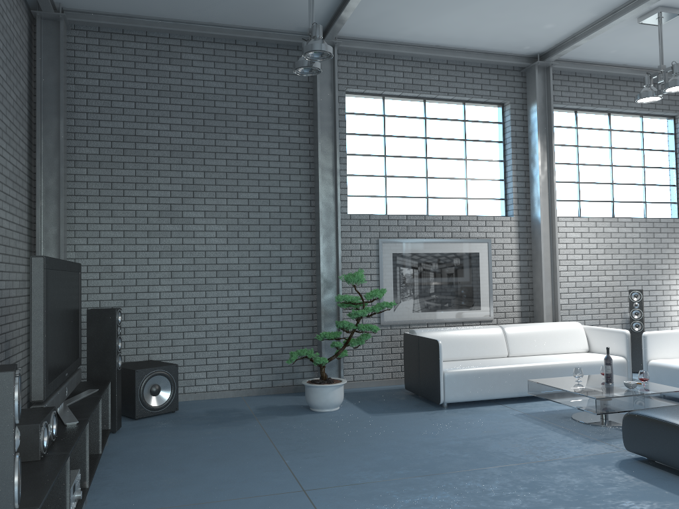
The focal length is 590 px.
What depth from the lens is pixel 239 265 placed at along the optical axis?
645 cm

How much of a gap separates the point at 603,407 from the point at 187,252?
4244mm

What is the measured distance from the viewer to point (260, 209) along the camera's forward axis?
21.5ft

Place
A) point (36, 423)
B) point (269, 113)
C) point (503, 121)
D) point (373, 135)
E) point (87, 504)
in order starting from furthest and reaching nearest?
point (503, 121) > point (373, 135) > point (269, 113) > point (87, 504) > point (36, 423)

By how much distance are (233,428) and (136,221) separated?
8.14 feet

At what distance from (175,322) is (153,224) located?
3.49 feet

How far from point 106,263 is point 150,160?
1175 millimetres

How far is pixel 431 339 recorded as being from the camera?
5727mm

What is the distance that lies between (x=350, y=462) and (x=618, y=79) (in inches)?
262

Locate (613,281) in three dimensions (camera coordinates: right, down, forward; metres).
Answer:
(3.64, 0.36, 7.83)

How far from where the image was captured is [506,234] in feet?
24.3

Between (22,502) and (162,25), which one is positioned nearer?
(22,502)

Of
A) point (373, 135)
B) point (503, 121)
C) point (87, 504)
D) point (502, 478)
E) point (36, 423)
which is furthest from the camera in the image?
point (503, 121)

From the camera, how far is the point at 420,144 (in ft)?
24.1

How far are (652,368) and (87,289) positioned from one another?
18.9 ft

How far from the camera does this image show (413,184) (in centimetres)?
729

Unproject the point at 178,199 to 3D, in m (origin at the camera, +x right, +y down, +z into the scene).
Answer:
(-1.73, -0.59, 6.30)

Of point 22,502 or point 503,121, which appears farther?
point 503,121

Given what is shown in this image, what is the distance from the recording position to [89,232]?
6.03 meters

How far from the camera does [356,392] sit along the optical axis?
256 inches

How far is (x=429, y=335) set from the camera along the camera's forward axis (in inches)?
246

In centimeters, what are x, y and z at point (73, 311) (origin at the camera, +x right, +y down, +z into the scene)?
(-180, 39, 398)
